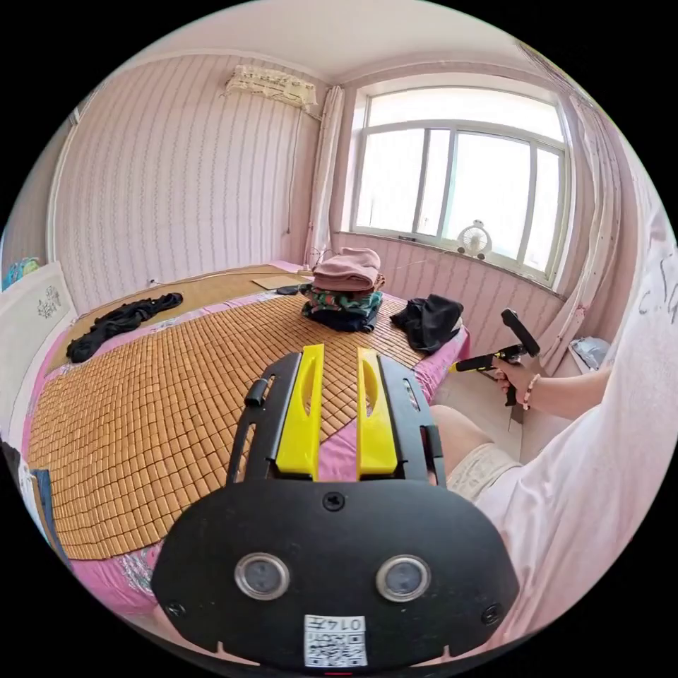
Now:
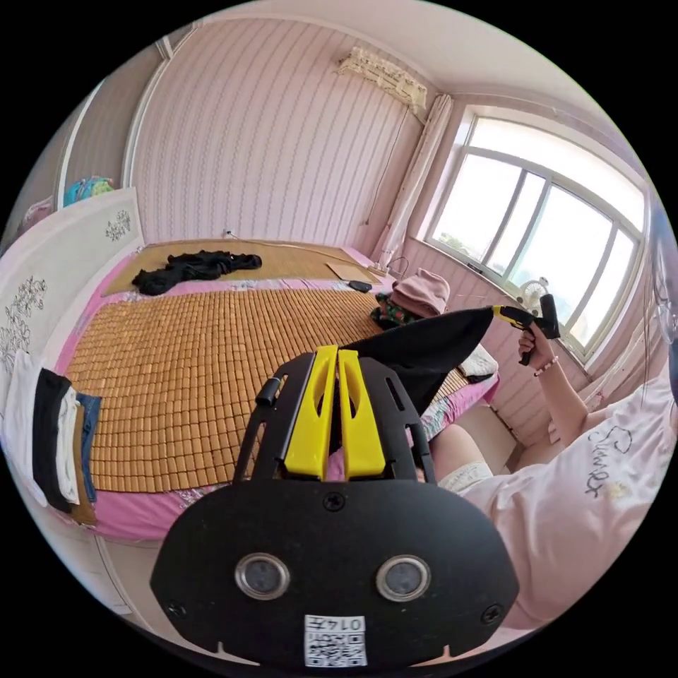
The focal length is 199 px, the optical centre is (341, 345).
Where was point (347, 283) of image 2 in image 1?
[275, 291]
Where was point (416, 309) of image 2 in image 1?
[344, 286]
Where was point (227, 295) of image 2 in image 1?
[145, 340]
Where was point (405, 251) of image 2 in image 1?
[334, 246]
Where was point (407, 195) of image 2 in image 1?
[320, 193]
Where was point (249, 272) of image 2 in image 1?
[170, 312]
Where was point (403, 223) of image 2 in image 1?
[324, 220]
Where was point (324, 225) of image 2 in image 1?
[246, 246]
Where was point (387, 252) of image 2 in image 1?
[316, 253]
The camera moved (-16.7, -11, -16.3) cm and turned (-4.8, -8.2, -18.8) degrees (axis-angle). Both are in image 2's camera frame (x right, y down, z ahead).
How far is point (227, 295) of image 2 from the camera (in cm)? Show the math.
Same point in image 1: (145, 340)
Lens distortion: too large to triangulate
Depth ≈ 97.3 cm
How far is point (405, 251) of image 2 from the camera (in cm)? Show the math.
Same point in image 1: (334, 246)
Lens distortion: too large to triangulate
Depth ≈ 250.4 cm
